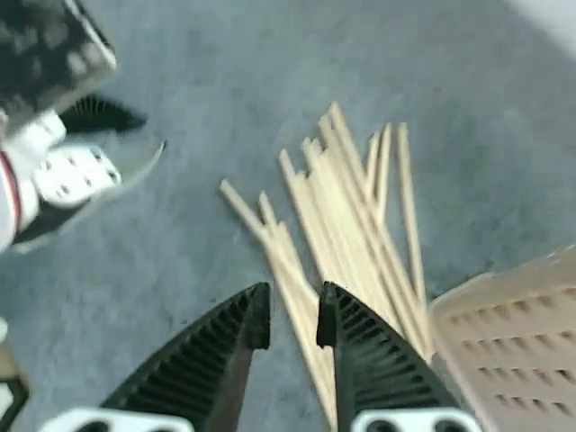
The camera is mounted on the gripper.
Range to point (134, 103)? around 0.296 m
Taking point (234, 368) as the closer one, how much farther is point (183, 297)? around 0.156 m
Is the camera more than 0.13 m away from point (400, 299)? yes
